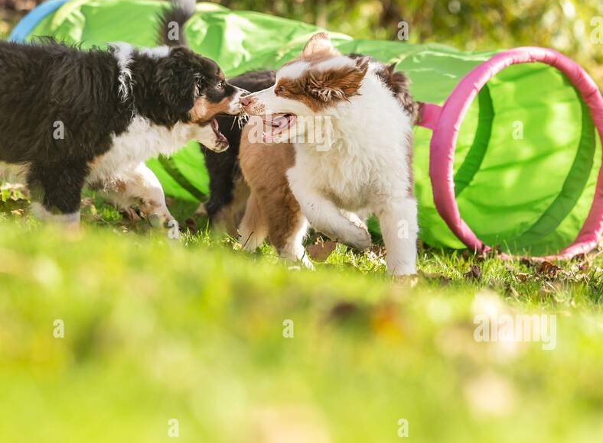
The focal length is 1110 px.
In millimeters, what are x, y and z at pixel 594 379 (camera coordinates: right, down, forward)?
(692, 375, 2660)

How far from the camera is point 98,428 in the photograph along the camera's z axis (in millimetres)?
1987

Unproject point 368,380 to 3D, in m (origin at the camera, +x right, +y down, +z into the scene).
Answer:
(0.14, 0.33, 2.33)

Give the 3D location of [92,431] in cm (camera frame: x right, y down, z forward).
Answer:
(-37, 37, 197)

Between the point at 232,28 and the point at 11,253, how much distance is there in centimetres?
417

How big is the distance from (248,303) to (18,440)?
80 centimetres

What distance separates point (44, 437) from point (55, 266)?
0.81 m

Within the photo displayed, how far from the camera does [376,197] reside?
5.05 meters

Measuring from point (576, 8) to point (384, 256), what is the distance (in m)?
6.76

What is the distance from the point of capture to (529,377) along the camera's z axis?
2.58 meters

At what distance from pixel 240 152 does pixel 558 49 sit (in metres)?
6.78

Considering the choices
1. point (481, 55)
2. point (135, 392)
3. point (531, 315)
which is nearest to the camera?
point (135, 392)

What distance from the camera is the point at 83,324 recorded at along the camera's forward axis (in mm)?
2350

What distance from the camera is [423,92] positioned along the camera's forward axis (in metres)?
5.93

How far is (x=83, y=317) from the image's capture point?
7.75ft

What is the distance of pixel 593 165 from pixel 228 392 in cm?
482

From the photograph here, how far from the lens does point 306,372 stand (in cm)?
229

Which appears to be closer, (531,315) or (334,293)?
(334,293)

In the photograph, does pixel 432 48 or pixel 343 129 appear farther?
pixel 432 48

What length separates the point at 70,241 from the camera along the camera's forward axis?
306 cm

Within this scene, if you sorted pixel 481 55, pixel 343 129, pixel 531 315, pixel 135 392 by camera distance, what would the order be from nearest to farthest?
1. pixel 135 392
2. pixel 531 315
3. pixel 343 129
4. pixel 481 55

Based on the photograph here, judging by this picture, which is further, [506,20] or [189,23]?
[506,20]

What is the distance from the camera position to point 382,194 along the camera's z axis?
5.02 m
